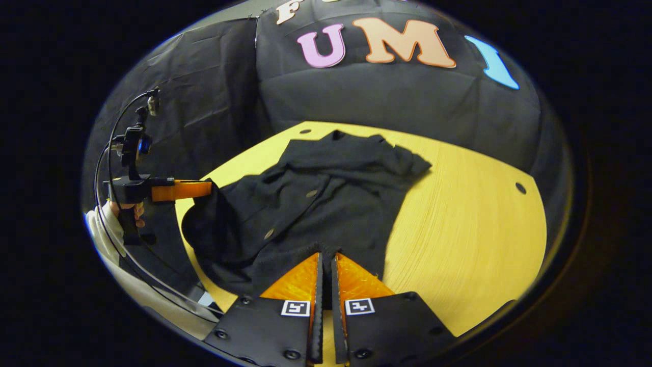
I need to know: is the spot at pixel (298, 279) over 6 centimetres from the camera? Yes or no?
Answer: yes
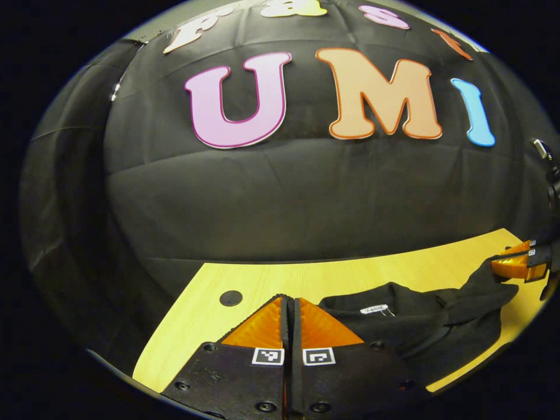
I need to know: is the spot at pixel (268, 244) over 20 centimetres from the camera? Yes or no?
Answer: yes
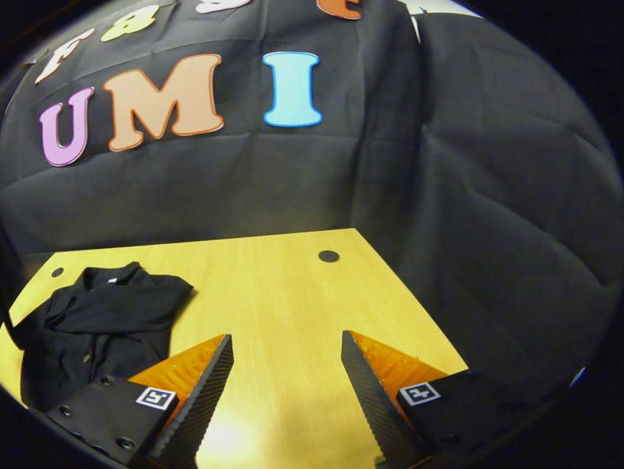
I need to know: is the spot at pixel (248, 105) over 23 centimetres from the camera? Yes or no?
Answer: yes
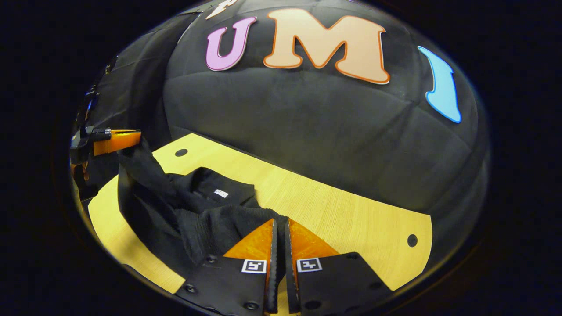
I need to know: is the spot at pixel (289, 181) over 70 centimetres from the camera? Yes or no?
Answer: no
